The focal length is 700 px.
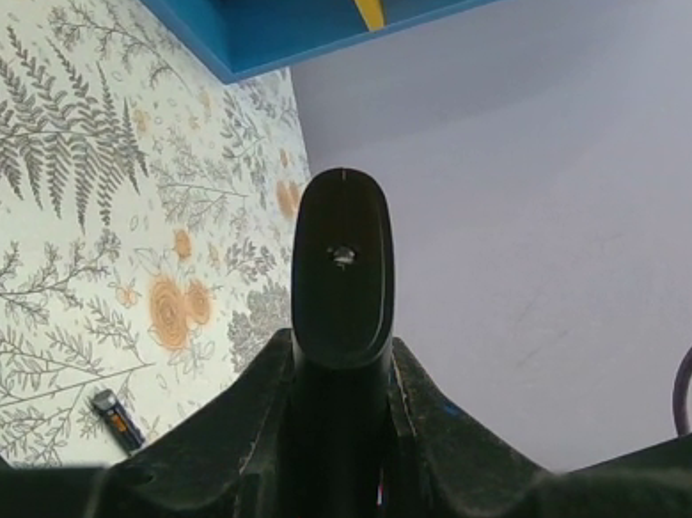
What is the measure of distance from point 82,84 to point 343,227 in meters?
0.322

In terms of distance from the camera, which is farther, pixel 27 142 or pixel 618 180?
pixel 618 180

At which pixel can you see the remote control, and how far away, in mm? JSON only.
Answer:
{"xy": [116, 419], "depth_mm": 326}

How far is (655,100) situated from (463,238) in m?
0.251

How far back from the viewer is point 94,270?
34.7 cm

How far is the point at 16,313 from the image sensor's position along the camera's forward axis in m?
0.287

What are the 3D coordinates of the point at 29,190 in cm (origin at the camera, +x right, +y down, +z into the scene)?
(-14.2, -3.1, 31.2)

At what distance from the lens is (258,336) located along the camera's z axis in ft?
1.745

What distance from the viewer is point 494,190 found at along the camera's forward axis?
78.0 centimetres

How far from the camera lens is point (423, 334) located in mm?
789

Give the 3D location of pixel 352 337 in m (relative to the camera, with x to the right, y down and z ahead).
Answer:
(0.001, 0.010, 0.088)

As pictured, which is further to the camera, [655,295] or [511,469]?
[655,295]

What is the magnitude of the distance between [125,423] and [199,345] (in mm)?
111

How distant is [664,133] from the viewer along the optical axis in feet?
2.416

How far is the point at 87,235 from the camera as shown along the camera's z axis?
34.7cm

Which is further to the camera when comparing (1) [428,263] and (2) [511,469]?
(1) [428,263]

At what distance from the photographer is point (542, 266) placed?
761 mm

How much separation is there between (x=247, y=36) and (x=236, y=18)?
0.066ft
